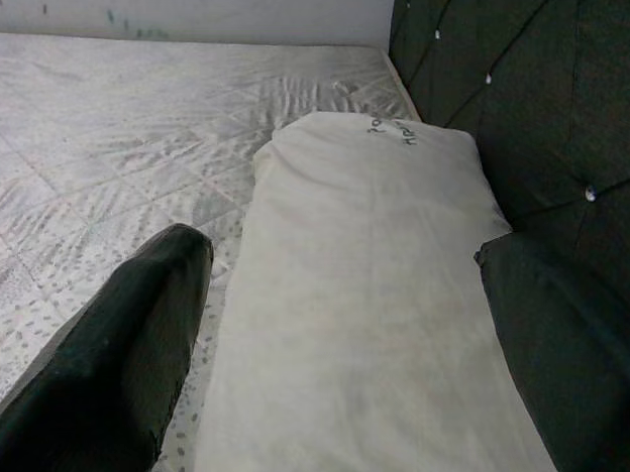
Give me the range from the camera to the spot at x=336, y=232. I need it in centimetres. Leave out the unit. 38.6
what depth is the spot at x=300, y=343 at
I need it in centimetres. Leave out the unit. 31.3
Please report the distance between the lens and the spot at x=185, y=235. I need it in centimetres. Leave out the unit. 9.0
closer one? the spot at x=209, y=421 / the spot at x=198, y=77 spot at x=209, y=421
